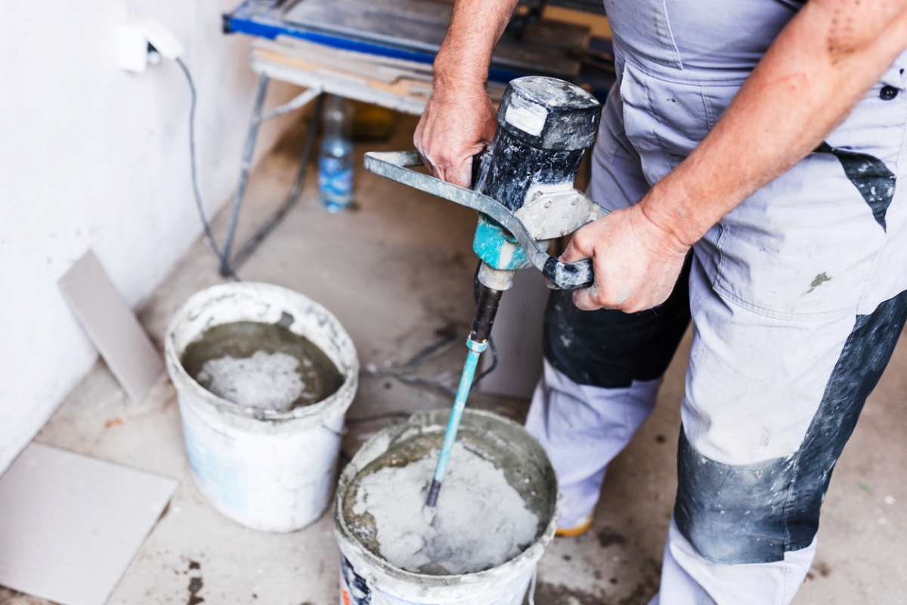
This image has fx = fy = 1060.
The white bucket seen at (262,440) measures 0.26 m across.
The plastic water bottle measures 0.07 m across.
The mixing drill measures 0.27 m across.
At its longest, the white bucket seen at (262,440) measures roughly 0.38 m.
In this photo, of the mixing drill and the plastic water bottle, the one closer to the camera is the mixing drill.
